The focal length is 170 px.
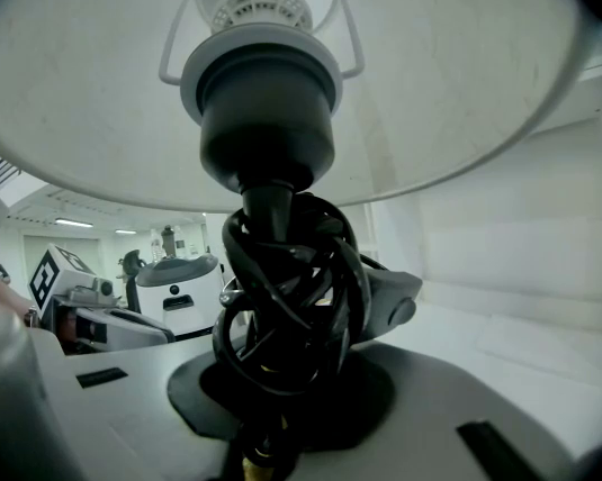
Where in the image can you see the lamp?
(264, 115)

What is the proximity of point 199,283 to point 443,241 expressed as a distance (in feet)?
3.765

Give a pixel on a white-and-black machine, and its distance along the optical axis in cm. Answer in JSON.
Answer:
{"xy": [180, 283], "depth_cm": 77.1}

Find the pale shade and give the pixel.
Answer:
(467, 92)

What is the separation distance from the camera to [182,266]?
820mm

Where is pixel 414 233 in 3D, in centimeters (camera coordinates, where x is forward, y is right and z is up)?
(58.7, 43.2, 2.4)

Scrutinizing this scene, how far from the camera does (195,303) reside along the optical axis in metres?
0.804

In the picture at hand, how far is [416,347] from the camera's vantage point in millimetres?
369

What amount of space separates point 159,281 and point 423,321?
116.6 centimetres

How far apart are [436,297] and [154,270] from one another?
1.314 meters

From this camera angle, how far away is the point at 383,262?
511 mm

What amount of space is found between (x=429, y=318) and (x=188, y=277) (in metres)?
1.092

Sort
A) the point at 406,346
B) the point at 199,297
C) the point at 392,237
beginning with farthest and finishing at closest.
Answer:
the point at 199,297, the point at 392,237, the point at 406,346

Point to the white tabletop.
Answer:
(535, 339)

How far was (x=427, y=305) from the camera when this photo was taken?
557 mm

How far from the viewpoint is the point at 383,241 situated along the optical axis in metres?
0.512

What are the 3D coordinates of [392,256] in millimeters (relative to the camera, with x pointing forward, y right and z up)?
(529, 300, -55)

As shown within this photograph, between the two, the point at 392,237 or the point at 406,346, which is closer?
the point at 406,346

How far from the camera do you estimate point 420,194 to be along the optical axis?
1.919 ft

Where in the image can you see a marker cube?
(48, 272)

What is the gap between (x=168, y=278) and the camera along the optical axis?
74.3 centimetres

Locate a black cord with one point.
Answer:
(293, 295)
